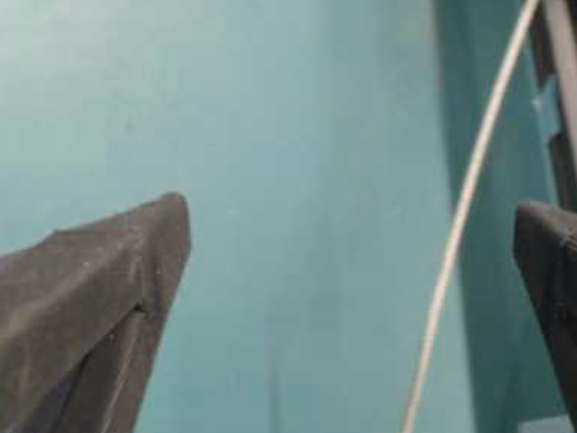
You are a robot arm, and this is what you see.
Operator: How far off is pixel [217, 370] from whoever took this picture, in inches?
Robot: About 10.5 in
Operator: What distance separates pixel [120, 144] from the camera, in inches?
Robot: About 11.9 in
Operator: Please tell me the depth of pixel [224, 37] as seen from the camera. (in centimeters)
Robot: About 32.9 cm
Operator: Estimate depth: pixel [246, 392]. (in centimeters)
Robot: About 26.4 cm
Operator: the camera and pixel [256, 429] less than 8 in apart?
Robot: No
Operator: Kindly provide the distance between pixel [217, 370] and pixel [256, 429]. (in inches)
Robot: About 0.8 in
